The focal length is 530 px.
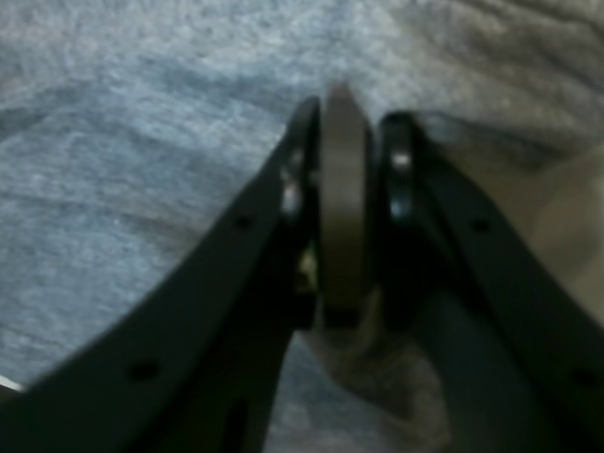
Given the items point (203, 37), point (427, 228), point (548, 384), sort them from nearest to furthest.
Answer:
point (548, 384) < point (427, 228) < point (203, 37)

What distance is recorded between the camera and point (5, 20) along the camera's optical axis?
6.02 inches

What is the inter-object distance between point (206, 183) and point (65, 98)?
0.048 m

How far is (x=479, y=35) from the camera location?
101mm

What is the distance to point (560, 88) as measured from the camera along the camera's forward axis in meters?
0.102

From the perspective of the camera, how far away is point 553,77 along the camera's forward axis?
3.98 inches

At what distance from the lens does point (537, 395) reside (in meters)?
0.055

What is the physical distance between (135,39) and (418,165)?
8.8 cm

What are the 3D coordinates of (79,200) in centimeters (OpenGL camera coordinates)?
(-6.4, 0.8, -16.2)

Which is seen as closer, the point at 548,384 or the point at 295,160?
the point at 548,384

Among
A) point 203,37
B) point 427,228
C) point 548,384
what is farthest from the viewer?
point 203,37

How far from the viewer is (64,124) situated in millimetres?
157

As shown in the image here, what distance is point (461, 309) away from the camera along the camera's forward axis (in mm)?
74

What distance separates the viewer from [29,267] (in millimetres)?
175

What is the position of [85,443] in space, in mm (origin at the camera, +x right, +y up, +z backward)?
(-19, -20, -52)

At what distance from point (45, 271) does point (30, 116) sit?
0.155ft

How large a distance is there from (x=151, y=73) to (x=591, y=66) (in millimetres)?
106

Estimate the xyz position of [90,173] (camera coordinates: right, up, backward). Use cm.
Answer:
(-6.0, 1.6, -15.8)

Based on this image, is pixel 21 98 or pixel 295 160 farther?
pixel 21 98

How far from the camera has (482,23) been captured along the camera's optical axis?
0.100m

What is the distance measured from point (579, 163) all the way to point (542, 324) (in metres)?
0.070

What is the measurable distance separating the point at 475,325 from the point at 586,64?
0.064 metres

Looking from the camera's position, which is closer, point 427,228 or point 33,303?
point 427,228
